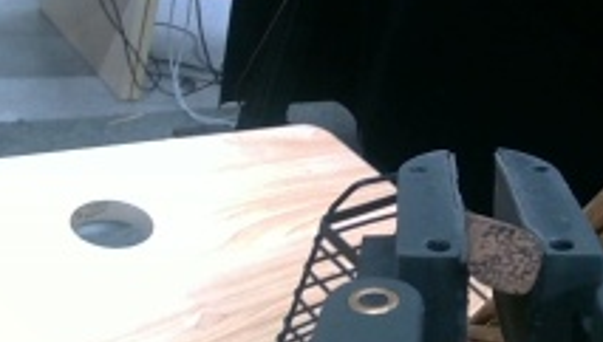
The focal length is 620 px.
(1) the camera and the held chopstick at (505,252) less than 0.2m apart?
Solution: Yes.
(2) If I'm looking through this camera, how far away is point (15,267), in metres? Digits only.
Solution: 0.37
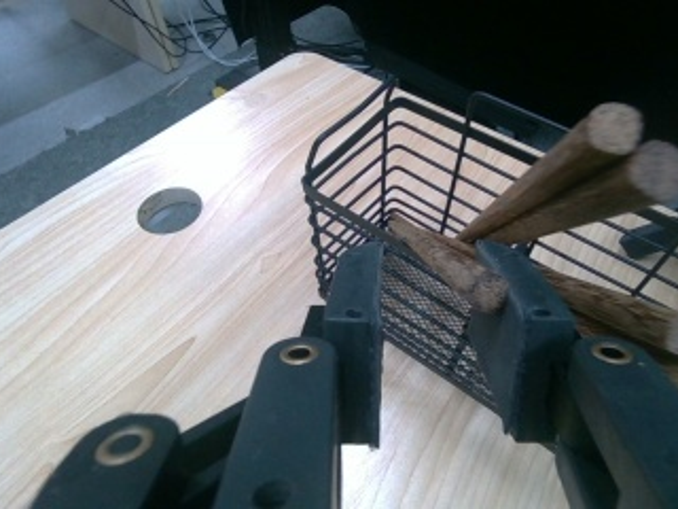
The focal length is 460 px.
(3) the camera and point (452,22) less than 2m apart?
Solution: Yes.
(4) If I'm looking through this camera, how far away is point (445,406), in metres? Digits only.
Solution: 0.27
